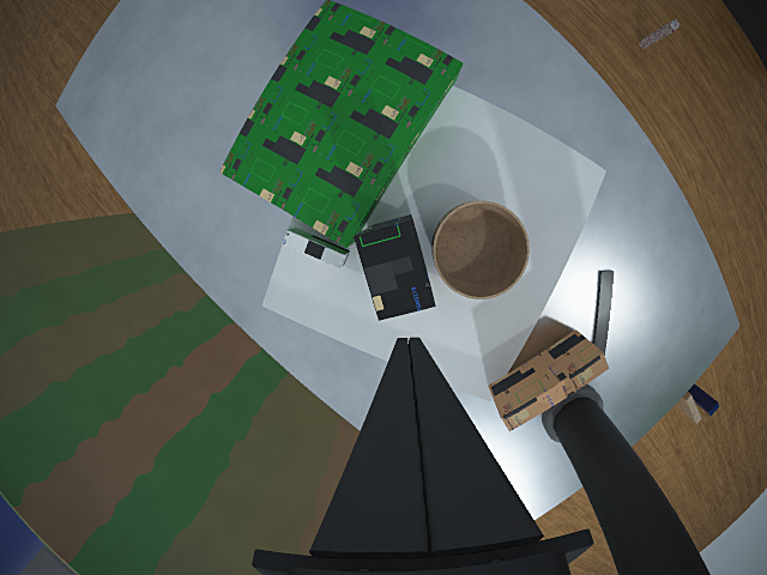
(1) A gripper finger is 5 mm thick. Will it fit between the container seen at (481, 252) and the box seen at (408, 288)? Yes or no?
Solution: yes
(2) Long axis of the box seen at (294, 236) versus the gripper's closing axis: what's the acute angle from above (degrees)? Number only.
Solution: 25
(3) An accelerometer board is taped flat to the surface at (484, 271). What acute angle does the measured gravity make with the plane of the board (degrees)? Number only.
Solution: 89
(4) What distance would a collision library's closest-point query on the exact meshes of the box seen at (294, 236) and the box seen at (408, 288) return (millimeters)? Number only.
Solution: 30
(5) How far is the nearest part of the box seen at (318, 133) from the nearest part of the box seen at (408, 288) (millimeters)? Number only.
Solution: 6
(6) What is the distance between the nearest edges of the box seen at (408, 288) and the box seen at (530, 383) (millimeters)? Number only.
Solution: 165
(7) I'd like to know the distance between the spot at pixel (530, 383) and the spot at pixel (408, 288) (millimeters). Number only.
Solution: 211
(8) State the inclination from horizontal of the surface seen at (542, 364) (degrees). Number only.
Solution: 90
